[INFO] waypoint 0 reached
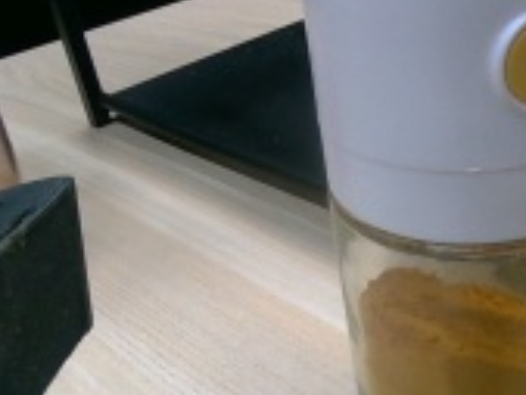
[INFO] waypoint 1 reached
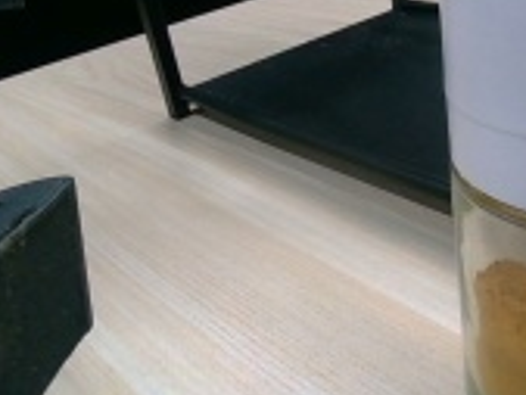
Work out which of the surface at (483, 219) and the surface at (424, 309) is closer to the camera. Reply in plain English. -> The surface at (483, 219) is in front.
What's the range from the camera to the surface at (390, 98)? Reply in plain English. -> 33.3 centimeters.
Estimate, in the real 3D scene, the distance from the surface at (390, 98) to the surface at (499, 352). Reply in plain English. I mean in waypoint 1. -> Around 21.7 centimeters.
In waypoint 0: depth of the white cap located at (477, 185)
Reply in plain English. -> Roughly 10.5 centimeters from the viewpoint.
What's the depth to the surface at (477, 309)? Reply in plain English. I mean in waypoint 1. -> 13.4 centimeters, roughly.
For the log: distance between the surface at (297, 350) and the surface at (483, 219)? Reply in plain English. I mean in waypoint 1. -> Somewhere around 10.0 centimeters.
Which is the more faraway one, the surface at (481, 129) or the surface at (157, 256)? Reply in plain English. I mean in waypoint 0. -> The surface at (157, 256), it's more distant.
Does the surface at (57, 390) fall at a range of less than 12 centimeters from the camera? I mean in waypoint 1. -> No
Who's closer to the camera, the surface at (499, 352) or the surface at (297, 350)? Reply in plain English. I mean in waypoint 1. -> The surface at (499, 352), by the look of it.
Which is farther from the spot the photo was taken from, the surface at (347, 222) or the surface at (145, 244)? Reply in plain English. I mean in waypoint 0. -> Farther: the surface at (145, 244)
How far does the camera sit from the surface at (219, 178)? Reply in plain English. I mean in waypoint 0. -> It's 30.7 centimeters away.
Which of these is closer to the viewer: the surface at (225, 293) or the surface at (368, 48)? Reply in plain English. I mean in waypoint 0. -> The closer one is the surface at (368, 48).
